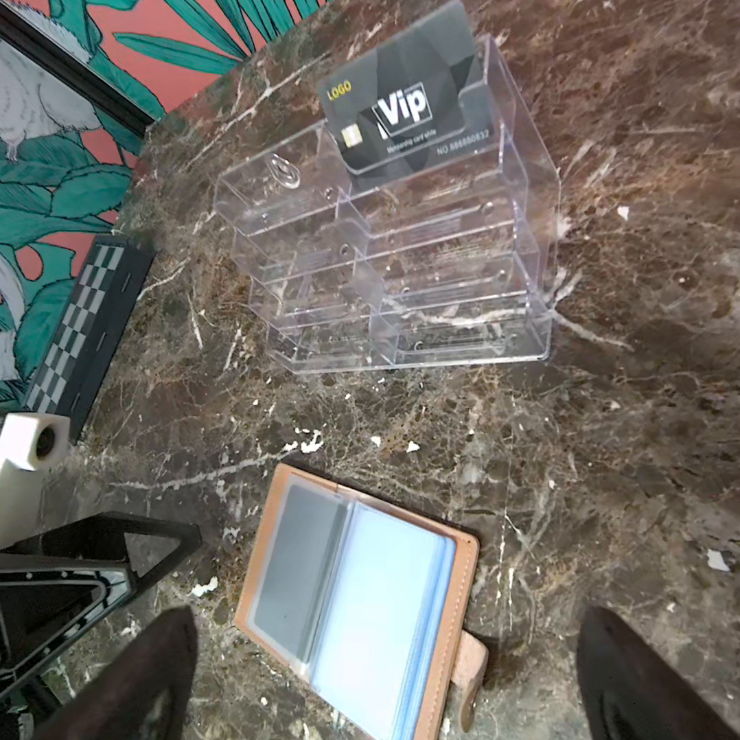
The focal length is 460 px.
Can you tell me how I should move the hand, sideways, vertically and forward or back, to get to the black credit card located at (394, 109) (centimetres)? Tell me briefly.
Head 0.4 cm to the right, 9.2 cm up and 19.6 cm forward.
